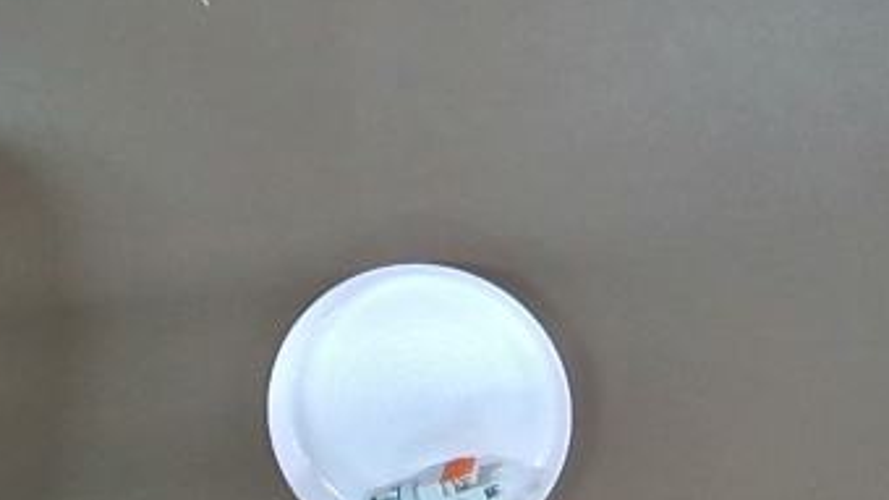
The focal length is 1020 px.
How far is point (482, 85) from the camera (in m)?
0.601
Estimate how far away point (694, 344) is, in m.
0.618
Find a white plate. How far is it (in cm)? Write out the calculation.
Pixel: (419, 367)
Edge pixels: (268, 412), (568, 412)
Apparent size = 568 - 268 = 300 px
Physical size ~ 18.3 cm
Depth = focal length * physical size / apparent size = 1020 * 18.3 / 300 = 62.2 cm
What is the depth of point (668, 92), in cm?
59.8
